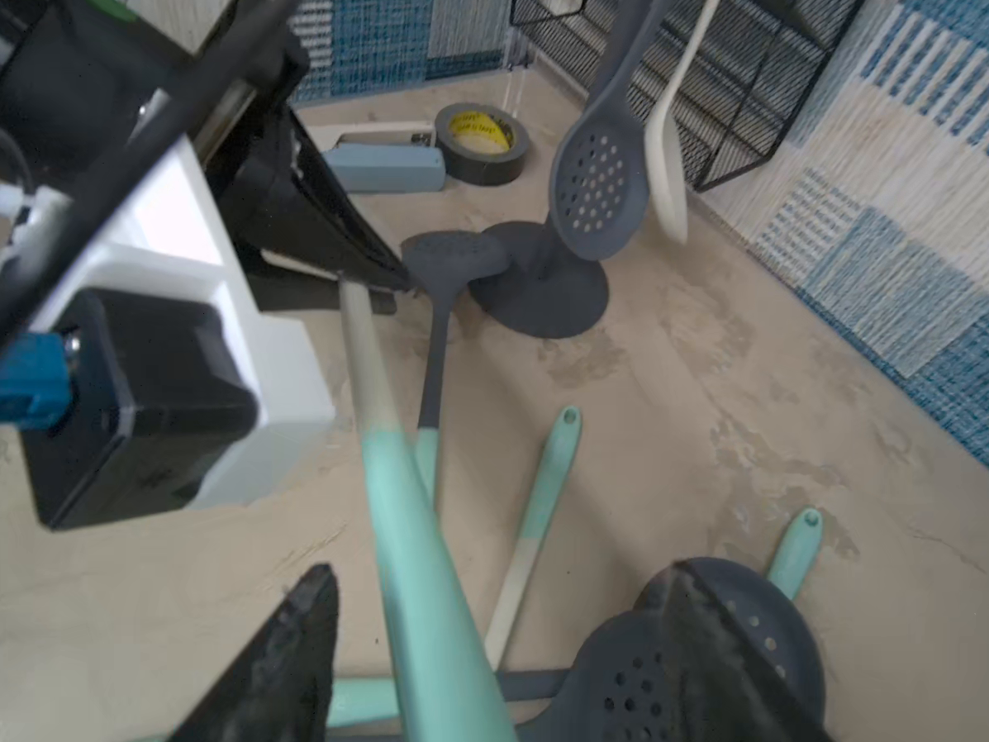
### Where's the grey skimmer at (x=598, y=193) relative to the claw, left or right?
right

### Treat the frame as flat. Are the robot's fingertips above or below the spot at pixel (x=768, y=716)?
above

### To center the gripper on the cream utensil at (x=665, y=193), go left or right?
right

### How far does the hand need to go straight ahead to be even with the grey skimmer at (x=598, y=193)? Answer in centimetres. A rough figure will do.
35 centimetres

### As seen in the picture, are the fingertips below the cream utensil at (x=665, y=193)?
yes

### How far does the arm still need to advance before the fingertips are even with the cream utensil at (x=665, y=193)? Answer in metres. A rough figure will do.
0.33 metres

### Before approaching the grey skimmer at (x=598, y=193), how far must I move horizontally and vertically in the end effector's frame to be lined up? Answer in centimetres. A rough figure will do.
right 7 centimetres / down 4 centimetres

